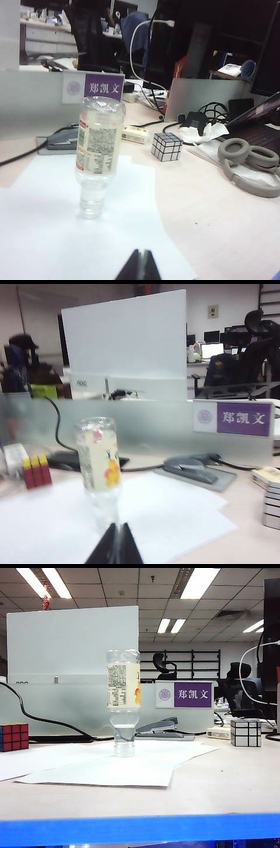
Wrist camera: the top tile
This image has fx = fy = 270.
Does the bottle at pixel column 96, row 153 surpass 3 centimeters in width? Yes
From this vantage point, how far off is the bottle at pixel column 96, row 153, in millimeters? About 397 millimeters
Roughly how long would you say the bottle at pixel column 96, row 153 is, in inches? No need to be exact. About 8 inches
